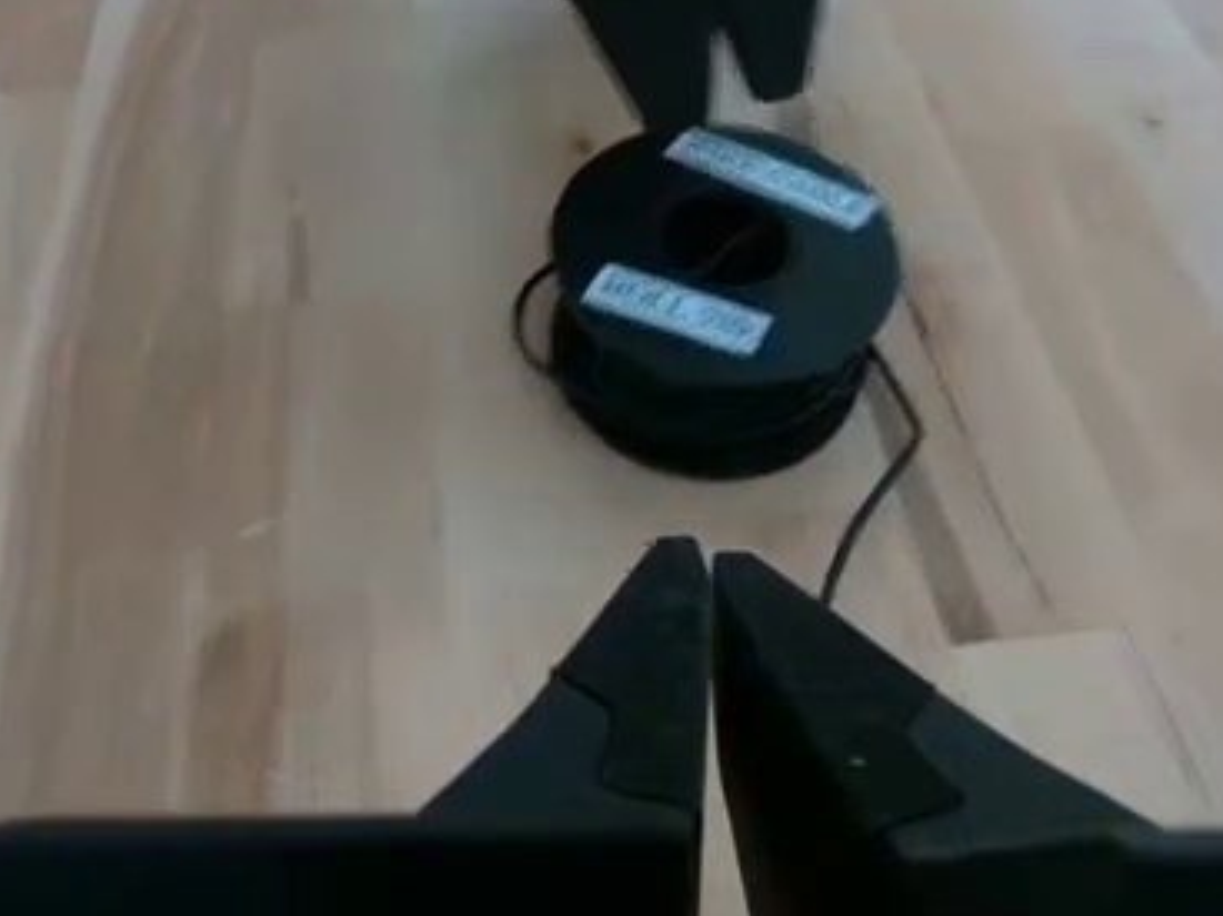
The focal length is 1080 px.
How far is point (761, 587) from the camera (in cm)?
9.3
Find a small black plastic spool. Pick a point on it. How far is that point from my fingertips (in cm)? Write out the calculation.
Where the fingertips would meet: pixel (713, 589), depth ≈ 10.9 cm
Small black plastic spool: pixel (711, 414), depth ≈ 19.7 cm
Forward = object depth − fingertip depth = 19.7 − 10.9 = 8.8 cm
Right of the fingertips ≈ 0.8 cm
Down from the fingertips ≈ -1.7 cm
Total distance = √(forward² + right² + down²) = √(8.8² + 0.8² + (-1.7)²) = 9.0 cm
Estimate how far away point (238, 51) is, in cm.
29.0
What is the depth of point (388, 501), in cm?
21.0
